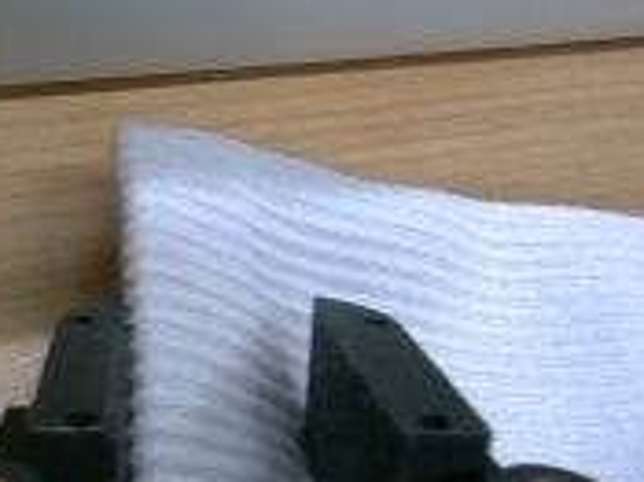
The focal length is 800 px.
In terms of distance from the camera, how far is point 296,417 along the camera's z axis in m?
0.127

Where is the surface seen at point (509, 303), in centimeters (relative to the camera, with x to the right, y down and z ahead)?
(3.9, 1.4, 18.4)

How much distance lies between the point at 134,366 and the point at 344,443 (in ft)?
0.100

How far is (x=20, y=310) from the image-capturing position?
14.6cm

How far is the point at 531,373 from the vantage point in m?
0.180

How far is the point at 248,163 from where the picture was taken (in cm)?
15.9

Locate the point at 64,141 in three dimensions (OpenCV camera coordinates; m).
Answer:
(-0.055, -0.022, 0.166)

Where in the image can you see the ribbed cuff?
(546,299)

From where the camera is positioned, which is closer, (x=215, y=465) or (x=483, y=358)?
(x=215, y=465)

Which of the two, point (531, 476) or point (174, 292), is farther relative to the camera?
point (174, 292)

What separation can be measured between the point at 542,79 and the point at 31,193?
0.147 meters

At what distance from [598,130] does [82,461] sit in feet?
0.657

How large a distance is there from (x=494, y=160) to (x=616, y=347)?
5.6 centimetres

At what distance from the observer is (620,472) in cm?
17.9

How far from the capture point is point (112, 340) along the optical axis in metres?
0.092

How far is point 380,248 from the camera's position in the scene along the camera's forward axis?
0.552ft

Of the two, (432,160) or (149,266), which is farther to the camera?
(432,160)

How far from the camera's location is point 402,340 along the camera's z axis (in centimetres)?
9.9
